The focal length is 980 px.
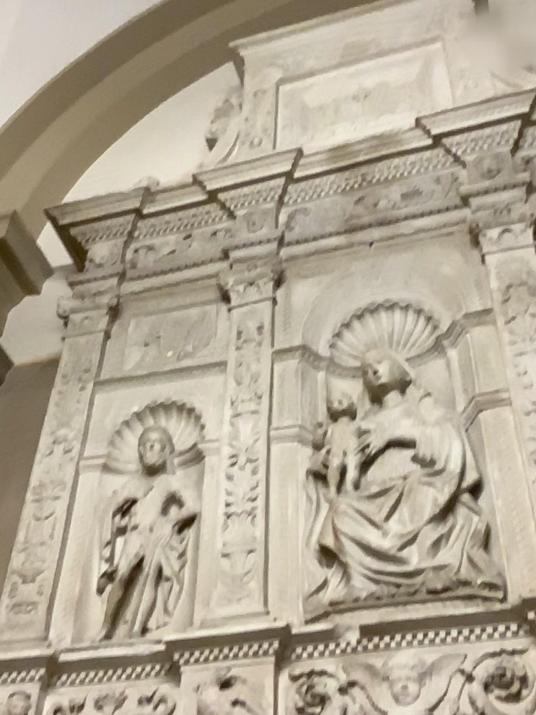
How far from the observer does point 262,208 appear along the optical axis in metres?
3.34

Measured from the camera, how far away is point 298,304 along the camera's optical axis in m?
3.03

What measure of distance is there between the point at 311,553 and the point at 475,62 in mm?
2061

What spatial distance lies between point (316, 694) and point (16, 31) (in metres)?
3.17

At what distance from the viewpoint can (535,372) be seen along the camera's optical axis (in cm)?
252

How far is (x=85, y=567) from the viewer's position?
8.39 feet

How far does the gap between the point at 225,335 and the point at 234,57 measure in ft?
5.20

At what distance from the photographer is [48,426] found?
2894 mm

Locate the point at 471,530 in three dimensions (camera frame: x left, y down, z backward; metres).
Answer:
(-0.47, 0.40, -2.29)

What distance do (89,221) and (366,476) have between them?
1637mm

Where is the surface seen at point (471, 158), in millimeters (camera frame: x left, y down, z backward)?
(-654, -641, -3147)

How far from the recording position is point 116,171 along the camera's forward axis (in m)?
4.11

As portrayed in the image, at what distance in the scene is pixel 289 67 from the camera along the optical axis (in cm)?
383

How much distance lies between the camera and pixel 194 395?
287 centimetres

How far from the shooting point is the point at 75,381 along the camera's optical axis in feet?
9.94

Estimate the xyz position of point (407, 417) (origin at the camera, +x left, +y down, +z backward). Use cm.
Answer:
(-37, 16, -258)
